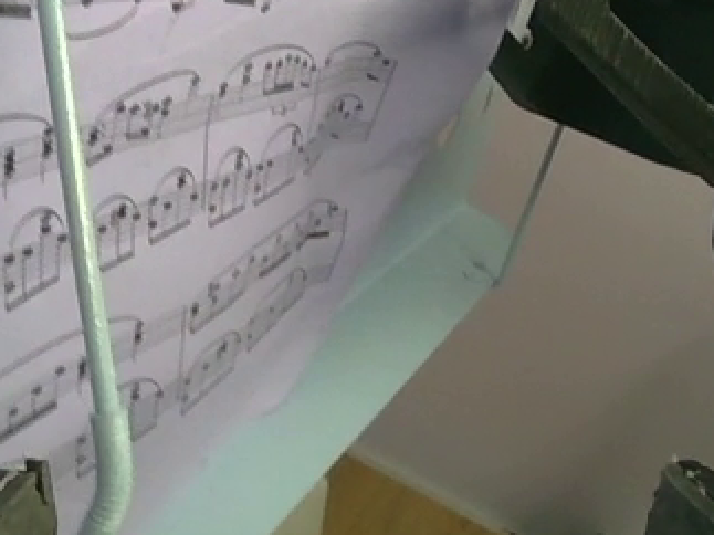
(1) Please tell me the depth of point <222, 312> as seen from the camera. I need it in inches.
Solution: Roughly 8.2 in from the viewpoint.
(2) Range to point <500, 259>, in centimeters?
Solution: I'd say 39.4 cm.
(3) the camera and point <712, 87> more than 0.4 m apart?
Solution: No.
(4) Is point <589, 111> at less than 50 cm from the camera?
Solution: Yes.
